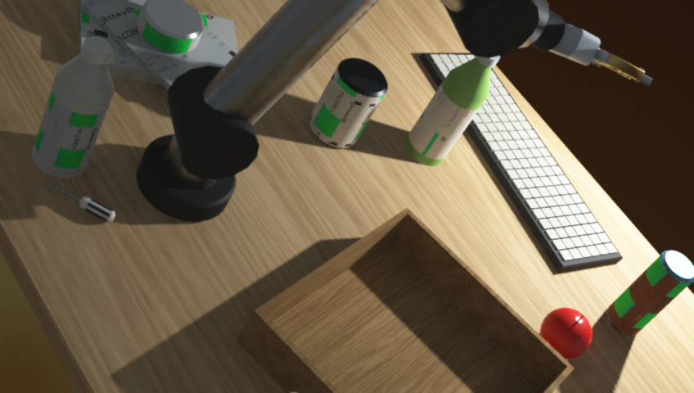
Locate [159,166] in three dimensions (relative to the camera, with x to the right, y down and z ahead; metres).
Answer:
(-0.222, -0.035, 1.232)

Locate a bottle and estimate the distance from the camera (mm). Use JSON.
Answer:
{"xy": [450, 110], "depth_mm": 1434}

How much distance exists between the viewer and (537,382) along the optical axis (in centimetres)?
130.2

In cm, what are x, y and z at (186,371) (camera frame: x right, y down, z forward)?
(-17.0, 18.5, 110.2)

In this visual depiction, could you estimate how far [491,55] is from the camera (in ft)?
3.843

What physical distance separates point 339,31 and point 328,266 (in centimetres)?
27.9

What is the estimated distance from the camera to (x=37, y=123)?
4.081 ft

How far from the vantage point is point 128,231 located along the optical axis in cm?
119.4

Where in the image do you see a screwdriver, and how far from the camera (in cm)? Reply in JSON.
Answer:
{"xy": [91, 205], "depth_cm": 117.7}

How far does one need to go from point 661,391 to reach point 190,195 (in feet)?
2.244

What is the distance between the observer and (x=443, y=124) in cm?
145.1

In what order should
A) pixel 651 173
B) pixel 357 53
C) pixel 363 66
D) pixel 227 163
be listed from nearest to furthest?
pixel 227 163 → pixel 363 66 → pixel 357 53 → pixel 651 173

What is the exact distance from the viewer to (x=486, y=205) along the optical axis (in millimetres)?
1502

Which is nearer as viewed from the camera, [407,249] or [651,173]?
[407,249]

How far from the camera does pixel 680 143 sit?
12.369 ft

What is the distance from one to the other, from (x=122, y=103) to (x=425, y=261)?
43.7 centimetres

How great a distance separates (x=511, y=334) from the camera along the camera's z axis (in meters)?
1.298

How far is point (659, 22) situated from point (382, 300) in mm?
3432

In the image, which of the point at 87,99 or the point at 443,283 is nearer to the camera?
the point at 87,99
